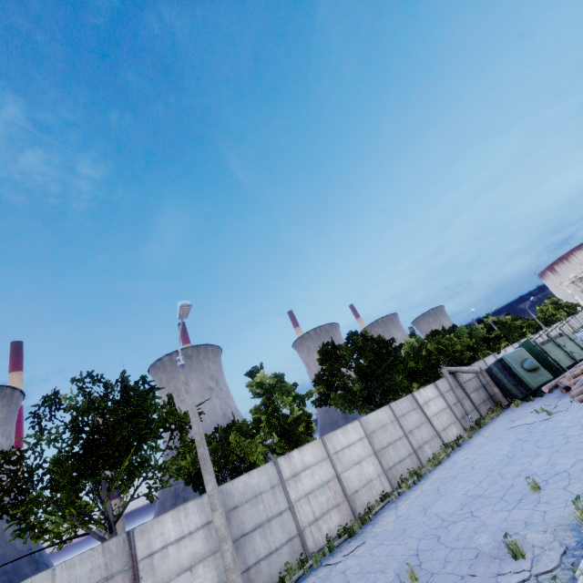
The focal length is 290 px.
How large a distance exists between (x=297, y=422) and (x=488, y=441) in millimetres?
10573

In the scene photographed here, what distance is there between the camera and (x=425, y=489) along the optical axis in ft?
43.0

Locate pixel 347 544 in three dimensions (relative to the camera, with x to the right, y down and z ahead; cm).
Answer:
(215, 969, 1117)

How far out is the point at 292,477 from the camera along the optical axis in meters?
13.1

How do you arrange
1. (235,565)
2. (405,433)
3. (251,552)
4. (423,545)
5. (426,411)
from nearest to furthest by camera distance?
1. (423,545)
2. (235,565)
3. (251,552)
4. (405,433)
5. (426,411)

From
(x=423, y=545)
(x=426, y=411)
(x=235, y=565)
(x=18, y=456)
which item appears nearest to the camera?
(x=423, y=545)

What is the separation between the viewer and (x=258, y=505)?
11.9 meters

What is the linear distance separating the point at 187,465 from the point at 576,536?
16271 mm

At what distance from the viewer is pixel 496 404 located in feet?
77.1

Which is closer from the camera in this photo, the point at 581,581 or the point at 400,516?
the point at 581,581

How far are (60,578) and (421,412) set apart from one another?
749 inches

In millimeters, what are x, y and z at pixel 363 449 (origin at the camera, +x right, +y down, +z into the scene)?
(3899, 8510, 15695)

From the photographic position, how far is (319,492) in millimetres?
13281

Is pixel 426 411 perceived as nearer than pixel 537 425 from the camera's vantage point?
No

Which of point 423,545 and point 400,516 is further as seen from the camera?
point 400,516

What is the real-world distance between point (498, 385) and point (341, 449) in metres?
15.9

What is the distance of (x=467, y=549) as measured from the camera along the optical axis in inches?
289

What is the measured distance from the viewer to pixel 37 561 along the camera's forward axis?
58094 millimetres

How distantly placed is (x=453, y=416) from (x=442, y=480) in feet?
28.8

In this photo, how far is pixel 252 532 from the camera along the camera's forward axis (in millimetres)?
11234

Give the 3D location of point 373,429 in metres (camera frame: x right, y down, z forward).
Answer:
(4.68, 7.93, 16.75)

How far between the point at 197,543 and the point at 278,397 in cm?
753

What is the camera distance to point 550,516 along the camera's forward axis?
7.08m
